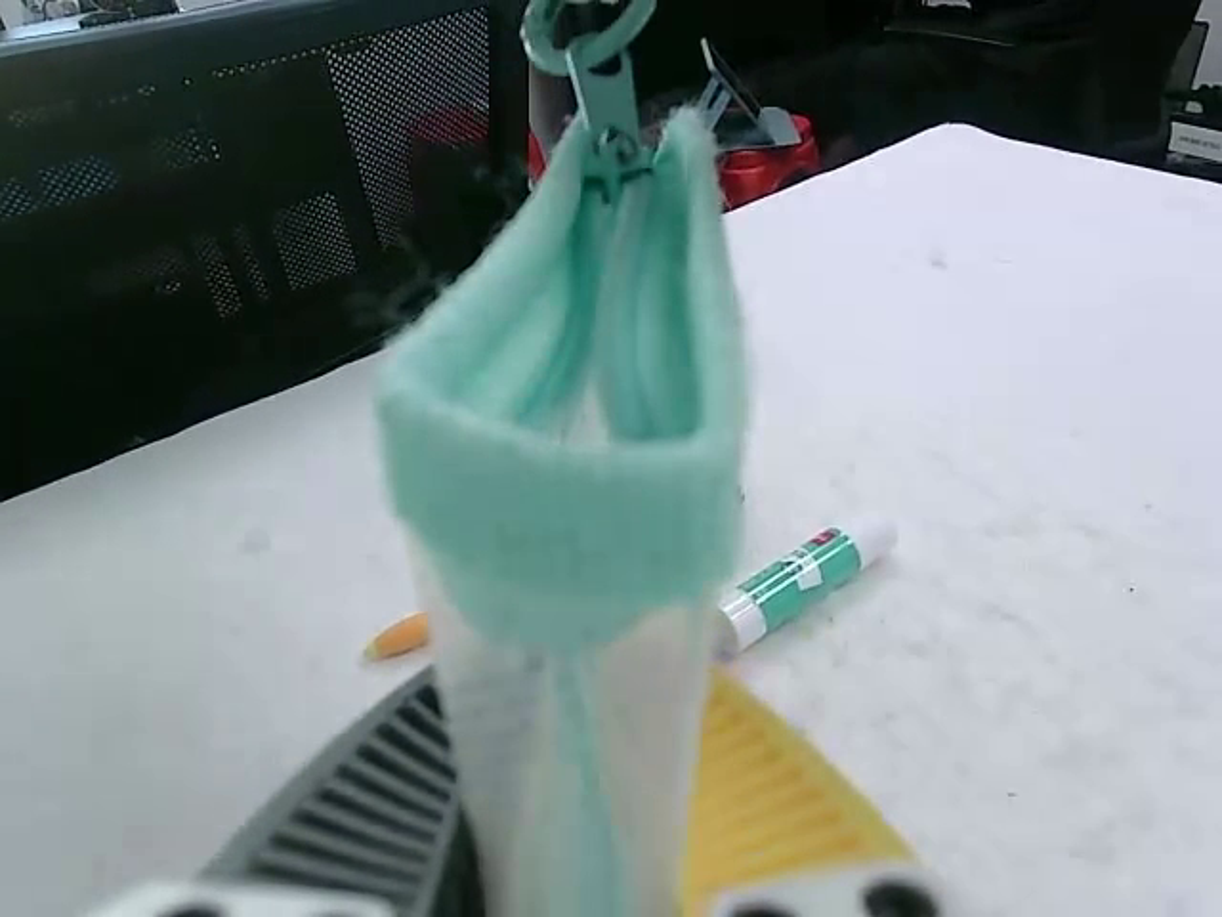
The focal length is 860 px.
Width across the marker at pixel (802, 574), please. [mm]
19 mm.
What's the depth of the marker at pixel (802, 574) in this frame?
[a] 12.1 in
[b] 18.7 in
[a] 12.1 in
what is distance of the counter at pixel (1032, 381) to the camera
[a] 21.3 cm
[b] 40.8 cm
[b] 40.8 cm
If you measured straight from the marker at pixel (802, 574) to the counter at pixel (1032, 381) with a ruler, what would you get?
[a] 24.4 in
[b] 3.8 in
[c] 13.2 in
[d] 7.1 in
[d] 7.1 in
